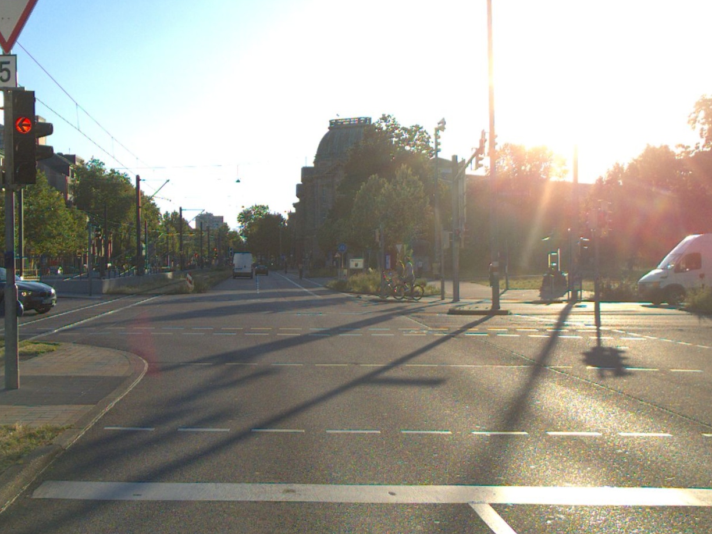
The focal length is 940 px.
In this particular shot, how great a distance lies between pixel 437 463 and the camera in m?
7.59

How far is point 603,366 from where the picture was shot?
49.8ft

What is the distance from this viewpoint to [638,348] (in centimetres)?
1868

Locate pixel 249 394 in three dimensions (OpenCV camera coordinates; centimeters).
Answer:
(-127, 145, 1114)

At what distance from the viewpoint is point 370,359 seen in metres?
15.7

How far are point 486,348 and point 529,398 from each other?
6286 mm

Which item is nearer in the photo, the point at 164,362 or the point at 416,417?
the point at 416,417

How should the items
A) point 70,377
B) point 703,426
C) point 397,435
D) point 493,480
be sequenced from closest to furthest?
point 493,480, point 397,435, point 703,426, point 70,377

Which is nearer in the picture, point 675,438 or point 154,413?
point 675,438

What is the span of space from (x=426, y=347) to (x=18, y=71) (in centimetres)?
947

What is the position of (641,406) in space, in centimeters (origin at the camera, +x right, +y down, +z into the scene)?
(321, 149, 1087)

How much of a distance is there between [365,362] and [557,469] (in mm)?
7973

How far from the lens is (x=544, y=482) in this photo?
6.93 meters

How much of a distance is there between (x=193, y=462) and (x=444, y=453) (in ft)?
6.87

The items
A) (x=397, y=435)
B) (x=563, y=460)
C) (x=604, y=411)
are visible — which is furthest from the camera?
(x=604, y=411)

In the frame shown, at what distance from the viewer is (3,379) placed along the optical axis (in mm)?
12209

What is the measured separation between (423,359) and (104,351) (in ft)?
18.3

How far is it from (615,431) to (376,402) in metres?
2.71

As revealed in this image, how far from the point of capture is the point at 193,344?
17880mm

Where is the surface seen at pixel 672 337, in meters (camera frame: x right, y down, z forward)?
(7.08, 1.51, 21.67)

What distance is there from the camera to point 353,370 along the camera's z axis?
45.7 feet

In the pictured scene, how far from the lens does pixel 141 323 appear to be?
947 inches
